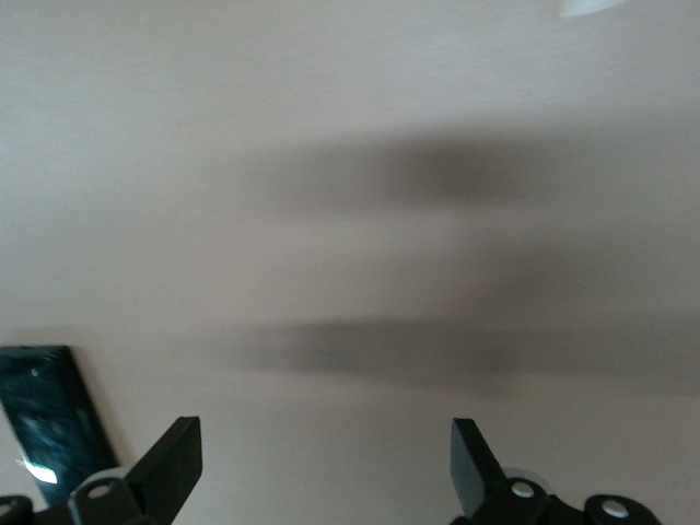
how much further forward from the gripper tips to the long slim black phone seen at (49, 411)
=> Approx. 11 cm
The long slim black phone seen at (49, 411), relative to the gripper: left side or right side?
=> Left
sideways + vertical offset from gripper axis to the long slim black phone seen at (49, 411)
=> Left: 19 cm; down: 4 cm
